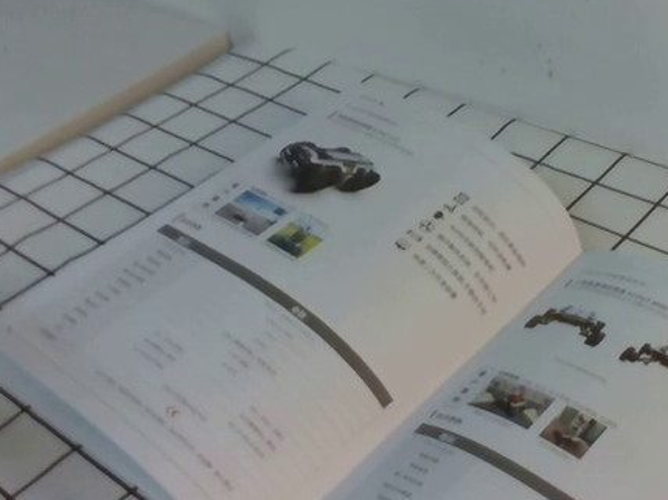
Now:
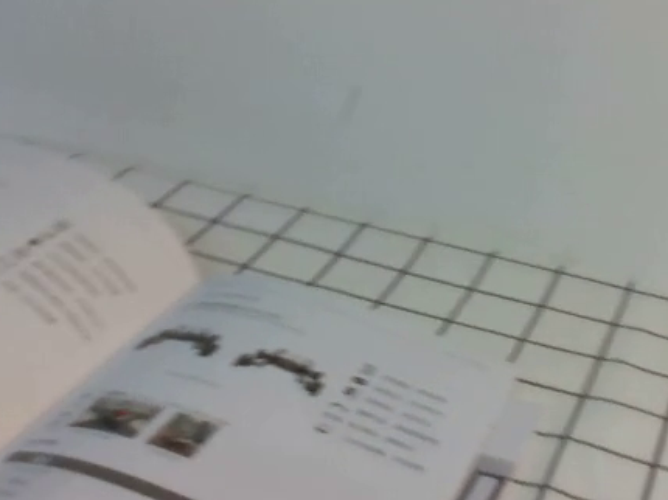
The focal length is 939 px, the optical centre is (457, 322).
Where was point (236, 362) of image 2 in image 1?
[622, 356]
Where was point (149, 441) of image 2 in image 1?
[542, 435]
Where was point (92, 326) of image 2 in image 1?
[487, 301]
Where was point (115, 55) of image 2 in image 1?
[515, 5]
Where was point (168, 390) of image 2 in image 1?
[557, 379]
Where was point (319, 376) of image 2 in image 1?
out of view
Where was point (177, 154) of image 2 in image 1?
[563, 106]
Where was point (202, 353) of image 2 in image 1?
[589, 341]
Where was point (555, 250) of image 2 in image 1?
out of view
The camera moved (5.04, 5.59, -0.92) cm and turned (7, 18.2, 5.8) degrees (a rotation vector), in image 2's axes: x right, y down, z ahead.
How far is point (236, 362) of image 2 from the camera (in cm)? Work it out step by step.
Same point in image 1: (622, 356)
Lens distortion: small
Corrected for the turn = (622, 356) rotated by (-7, -18.2, -5.8) degrees = (330, 470)
Disparity in y = 470 − 362 = 108 px
Pixels from centre = 470 − 322 = 148 px
Depth = (focal length × move down − pixels from centre × move ahead) / disparity = (939 × 5.59 − 148 × (-0.92)) / 108 = (5249.01 − (-136.16)) / 108 = 5385.17 / 108 = 49.9 cm
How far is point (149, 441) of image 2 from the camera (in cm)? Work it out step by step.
Same point in image 1: (542, 435)
Lens distortion: small
Corrected for the turn = (542, 435) rotated by (-7, -18.2, -5.8) degrees = (256, 564)
Disparity in y = 564 − 441 = 123 px
Pixels from centre = 564 − 322 = 242 px
Depth = (focal length × move down − pixels from centre × move ahead) / disparity = (939 × 5.59 − 242 × (-0.92)) / 123 = (5249.01 − (-222.64)) / 123 = 5471.65 / 123 = 44.5 cm
